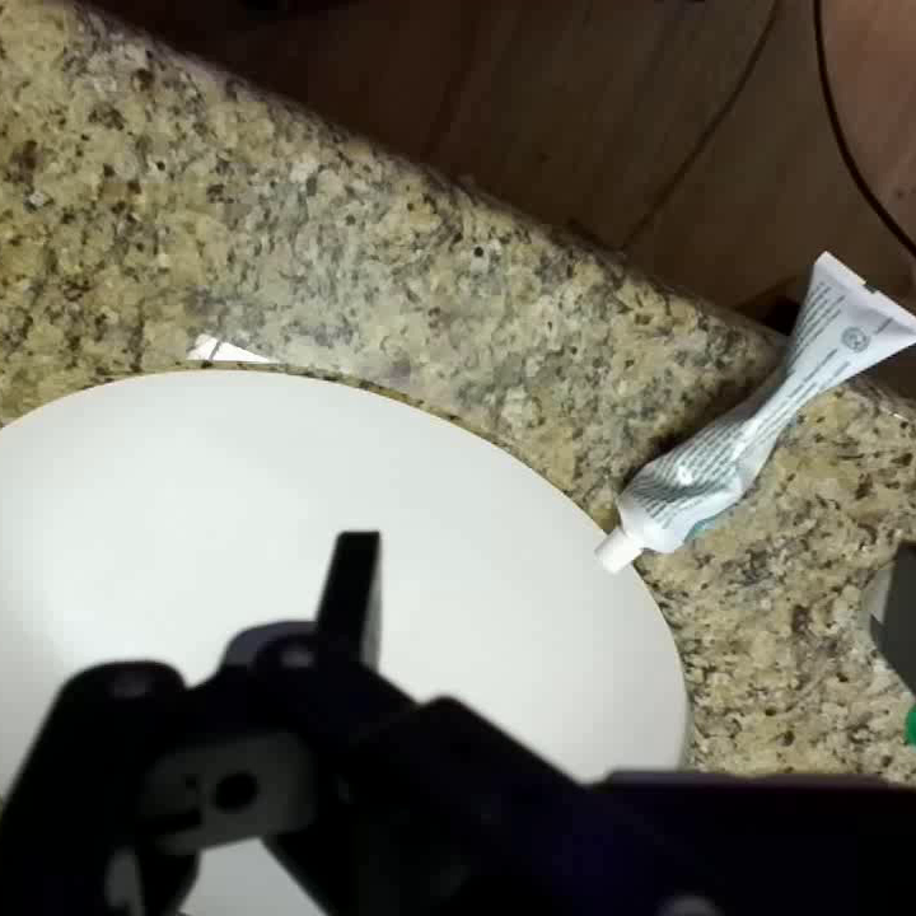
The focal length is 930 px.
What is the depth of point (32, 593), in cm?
46.5
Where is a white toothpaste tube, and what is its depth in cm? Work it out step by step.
Location: (738, 438)
Endpoints: (603, 566), (877, 292)
Span in the image = √((877 - 603)² + (566 - 292)²) = 387 px
Actual span ≈ 16.9 cm
Distance from the camera = focal length × actual span / span in the image = 930 × 16.9 / 387 = 40.6 cm
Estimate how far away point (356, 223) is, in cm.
40.2
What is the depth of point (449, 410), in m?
0.429
